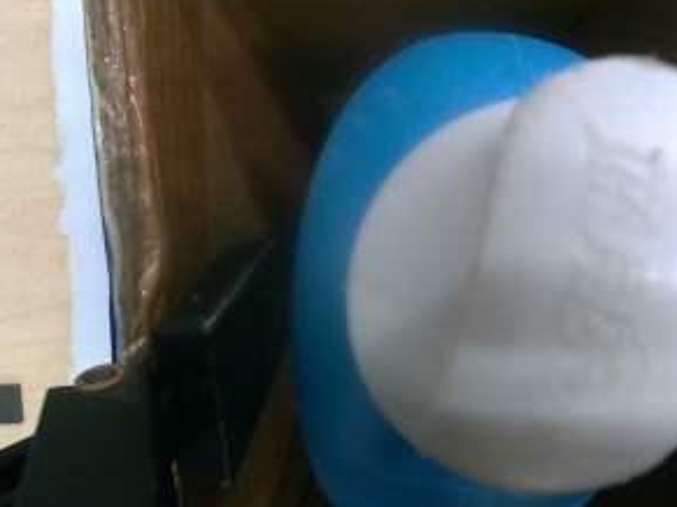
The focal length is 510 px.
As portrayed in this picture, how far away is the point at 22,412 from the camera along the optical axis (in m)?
0.274

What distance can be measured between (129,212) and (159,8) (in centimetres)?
3.3

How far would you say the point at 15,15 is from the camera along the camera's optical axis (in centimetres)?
26.1

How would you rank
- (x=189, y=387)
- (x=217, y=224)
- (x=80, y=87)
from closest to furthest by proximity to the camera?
1. (x=189, y=387)
2. (x=217, y=224)
3. (x=80, y=87)

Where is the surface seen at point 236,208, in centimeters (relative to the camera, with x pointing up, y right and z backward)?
(0.9, -1.9, -9.8)

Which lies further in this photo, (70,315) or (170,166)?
(70,315)

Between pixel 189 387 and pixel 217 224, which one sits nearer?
pixel 189 387

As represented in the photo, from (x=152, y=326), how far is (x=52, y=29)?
249 mm

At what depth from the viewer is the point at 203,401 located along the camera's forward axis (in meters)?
0.068

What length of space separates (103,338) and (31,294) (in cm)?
4.5

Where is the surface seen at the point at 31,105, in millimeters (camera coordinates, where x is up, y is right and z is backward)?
(73, -150, -262)

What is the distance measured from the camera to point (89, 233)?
0.255 metres

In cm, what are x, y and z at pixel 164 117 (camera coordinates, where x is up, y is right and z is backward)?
(2.1, -2.6, -7.9)

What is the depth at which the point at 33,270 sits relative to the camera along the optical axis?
0.878 ft

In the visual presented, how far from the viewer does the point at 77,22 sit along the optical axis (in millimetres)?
247

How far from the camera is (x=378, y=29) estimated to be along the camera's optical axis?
137 millimetres

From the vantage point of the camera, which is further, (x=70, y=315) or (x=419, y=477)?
(x=70, y=315)

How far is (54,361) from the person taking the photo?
0.882ft

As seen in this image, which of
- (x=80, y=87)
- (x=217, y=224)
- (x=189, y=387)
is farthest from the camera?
(x=80, y=87)

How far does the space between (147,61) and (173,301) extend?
1.38 inches

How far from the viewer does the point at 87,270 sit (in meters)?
0.258

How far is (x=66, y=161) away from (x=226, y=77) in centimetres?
18.2

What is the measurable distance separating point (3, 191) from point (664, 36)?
28.9 centimetres
